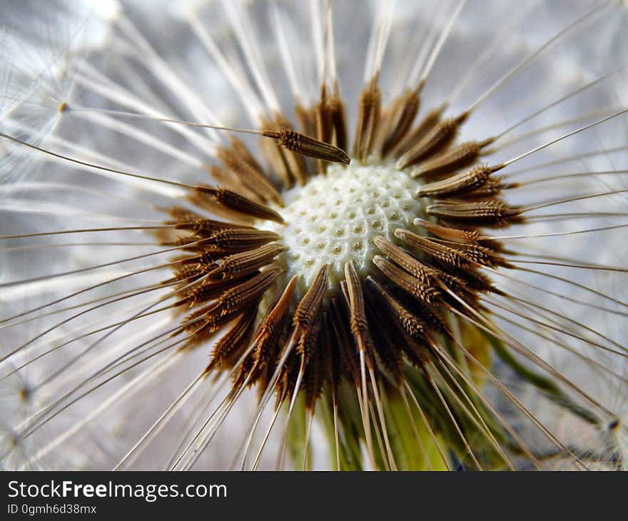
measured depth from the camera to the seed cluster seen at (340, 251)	41 mm
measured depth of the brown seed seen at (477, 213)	41 mm
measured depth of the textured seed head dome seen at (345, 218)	41 mm
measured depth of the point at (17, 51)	47 mm
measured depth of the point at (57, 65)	48 mm
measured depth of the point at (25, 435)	43 mm
